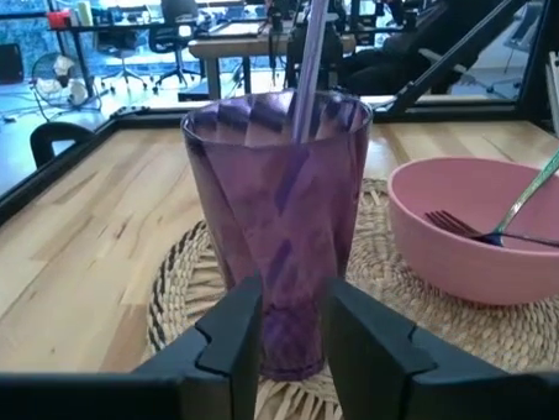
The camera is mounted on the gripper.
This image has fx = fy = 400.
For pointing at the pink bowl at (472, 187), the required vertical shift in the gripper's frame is down.
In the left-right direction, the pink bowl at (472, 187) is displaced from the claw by 18.3 cm right.
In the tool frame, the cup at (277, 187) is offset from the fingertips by 0.2 cm left, 1.3 cm up and 7.0 cm forward.
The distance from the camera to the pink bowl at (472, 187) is 35.8 cm.
